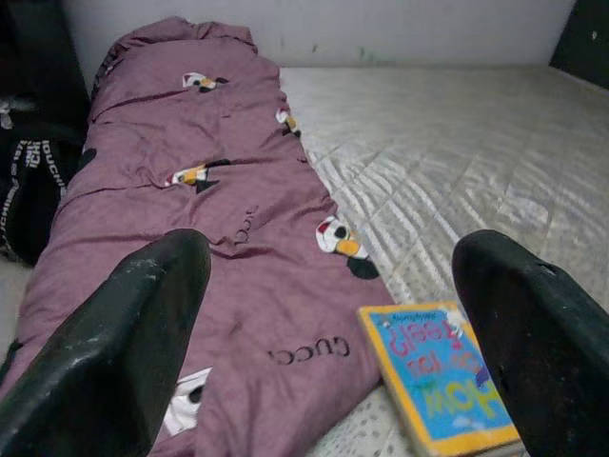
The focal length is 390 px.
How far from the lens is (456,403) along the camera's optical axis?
1.291ft

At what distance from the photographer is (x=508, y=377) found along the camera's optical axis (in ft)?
0.259

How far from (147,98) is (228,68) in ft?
0.889

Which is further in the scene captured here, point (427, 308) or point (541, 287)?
point (427, 308)

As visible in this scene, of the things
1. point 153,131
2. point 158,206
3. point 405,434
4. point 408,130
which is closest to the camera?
point 405,434

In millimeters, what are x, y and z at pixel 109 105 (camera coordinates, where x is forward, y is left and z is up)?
(902, 469, 298)

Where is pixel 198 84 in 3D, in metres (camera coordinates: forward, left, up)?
(1.018, 0.293, 0.390)

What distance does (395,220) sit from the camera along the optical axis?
680 millimetres

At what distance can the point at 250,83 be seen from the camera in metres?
1.061

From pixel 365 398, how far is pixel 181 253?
371 millimetres

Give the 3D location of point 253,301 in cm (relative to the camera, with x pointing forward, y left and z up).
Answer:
(47.4, 6.8, -8.6)

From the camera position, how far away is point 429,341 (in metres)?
0.454

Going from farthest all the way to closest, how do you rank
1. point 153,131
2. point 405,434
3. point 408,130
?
1. point 408,130
2. point 153,131
3. point 405,434

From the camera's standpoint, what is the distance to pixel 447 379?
0.415 m

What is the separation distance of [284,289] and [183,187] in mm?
298

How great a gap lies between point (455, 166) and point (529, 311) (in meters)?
0.847

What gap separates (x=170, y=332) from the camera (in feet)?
0.254

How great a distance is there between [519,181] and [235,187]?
1.952 feet

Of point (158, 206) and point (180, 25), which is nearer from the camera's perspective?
point (158, 206)

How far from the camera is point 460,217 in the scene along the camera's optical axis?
69.9 centimetres

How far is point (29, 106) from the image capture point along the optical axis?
92.5 centimetres

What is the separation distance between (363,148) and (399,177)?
0.451 ft

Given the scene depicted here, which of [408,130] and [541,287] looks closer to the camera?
[541,287]
